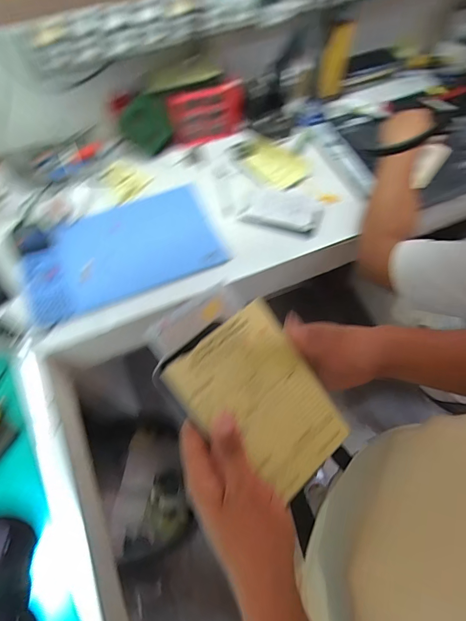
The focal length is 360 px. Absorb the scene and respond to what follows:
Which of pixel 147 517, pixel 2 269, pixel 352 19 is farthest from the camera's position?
pixel 147 517

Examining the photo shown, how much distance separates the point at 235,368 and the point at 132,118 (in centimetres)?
65.6

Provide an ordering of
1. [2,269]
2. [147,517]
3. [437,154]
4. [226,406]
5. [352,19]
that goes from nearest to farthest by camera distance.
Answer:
[226,406] < [2,269] < [352,19] < [437,154] < [147,517]

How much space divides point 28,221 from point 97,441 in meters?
0.551

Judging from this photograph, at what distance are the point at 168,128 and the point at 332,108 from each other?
400mm

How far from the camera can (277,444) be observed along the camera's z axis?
30.9cm

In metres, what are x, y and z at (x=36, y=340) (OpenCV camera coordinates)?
(-0.339, 0.053, 0.617)

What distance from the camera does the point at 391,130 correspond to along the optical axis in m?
0.877

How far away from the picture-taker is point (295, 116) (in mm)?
846

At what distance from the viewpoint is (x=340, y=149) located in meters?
0.810

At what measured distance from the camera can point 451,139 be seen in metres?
0.828

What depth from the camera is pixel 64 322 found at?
63.3cm

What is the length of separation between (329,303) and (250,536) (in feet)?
3.426

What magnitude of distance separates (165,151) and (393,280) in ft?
1.801

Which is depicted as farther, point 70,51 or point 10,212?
point 10,212

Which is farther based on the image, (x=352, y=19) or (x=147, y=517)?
(x=147, y=517)

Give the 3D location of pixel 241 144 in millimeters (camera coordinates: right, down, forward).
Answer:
(20, -383, 825)

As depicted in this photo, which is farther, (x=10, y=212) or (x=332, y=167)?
(x=332, y=167)

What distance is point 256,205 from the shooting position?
751 millimetres

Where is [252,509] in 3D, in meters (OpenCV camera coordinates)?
(0.014, 0.138, 0.248)

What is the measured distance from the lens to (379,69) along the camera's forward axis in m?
0.875

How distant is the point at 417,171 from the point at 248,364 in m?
0.738

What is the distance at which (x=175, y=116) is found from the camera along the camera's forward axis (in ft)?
2.418
